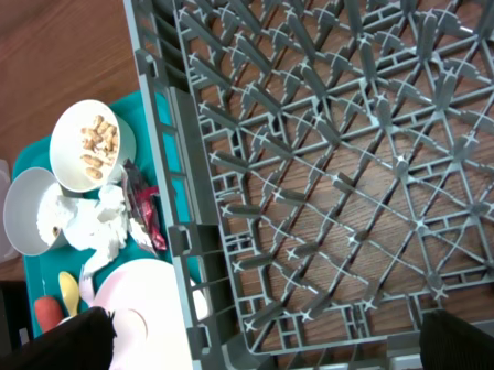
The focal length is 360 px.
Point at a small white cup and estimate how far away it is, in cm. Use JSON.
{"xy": [34, 181], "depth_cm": 51.1}
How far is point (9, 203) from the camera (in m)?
0.504
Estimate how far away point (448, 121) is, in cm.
34.3
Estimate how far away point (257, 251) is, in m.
0.393
